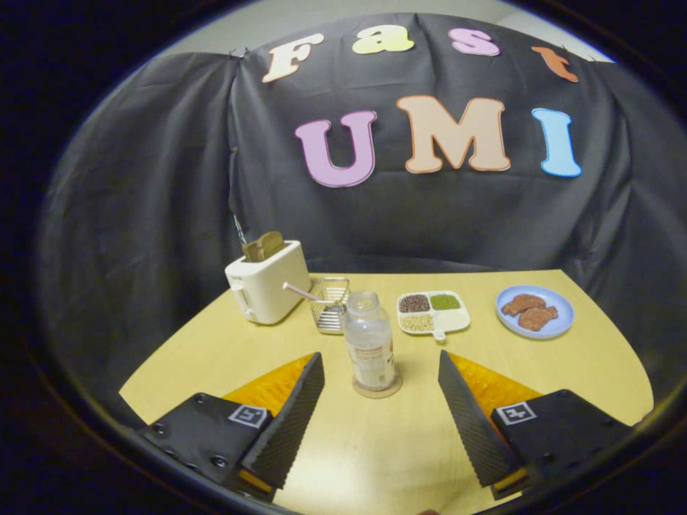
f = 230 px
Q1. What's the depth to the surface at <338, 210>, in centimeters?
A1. 81.9cm

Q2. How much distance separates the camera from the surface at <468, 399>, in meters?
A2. 0.073m

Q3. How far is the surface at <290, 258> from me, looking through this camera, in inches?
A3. 23.9in

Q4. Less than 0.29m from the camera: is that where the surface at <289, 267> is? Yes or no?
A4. No

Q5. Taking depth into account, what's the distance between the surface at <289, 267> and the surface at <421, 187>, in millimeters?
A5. 475mm

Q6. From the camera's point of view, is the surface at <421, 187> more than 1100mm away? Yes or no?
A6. No

